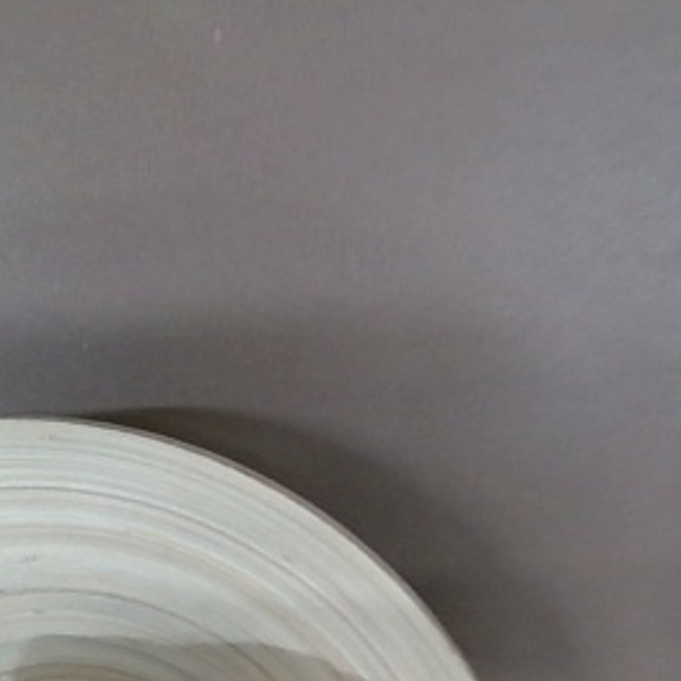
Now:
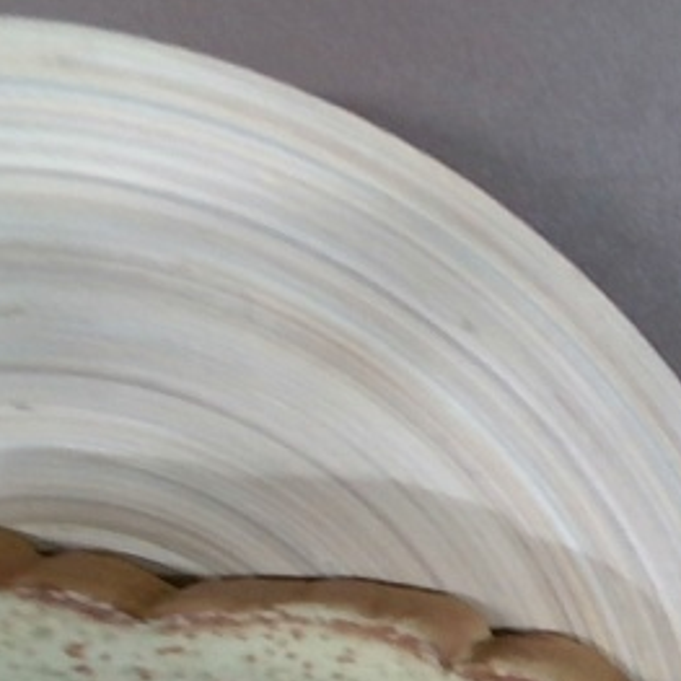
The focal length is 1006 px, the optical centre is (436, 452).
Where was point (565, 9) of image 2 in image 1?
[348, 355]
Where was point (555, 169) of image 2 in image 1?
[351, 449]
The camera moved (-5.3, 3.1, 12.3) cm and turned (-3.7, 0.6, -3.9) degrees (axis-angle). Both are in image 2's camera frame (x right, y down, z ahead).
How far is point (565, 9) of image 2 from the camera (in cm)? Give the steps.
Match in image 1: (348, 355)
Lens distortion: small
With the camera's turn undone = (348, 355) rotated by (3.7, -0.6, 3.9) degrees = (346, 283)
Disparity in y = 283 - 9 = 274 px
Pixels from centre = 283 - 452 = -169 px
Depth = (focal length · move down - pixels from centre · move ahead) / disparity = (1006 · 3.1 - (-169) · 12.3) / 274 = (3118.6 - (-2078.7)) / 274 = 5197.3 / 274 = 19.0 cm
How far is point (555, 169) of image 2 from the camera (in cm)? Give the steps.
Match in image 1: (351, 449)
Lens distortion: small
With the camera's turn undone = (351, 449) rotated by (3.7, -0.6, 3.9) degrees = (343, 378)
Disparity in x = 343 - 555 = -212 px
Pixels from centre = 343 - 436 = -93 px
Depth = (focal length · move right - pixels from centre · move ahead) / disparity = (1006 · (-5.3) - (-93) · 12.3) / (-212) = (-5331.8 - (-1143.9)) / (-212) = -4187.9 / (-212) = 19.8 cm
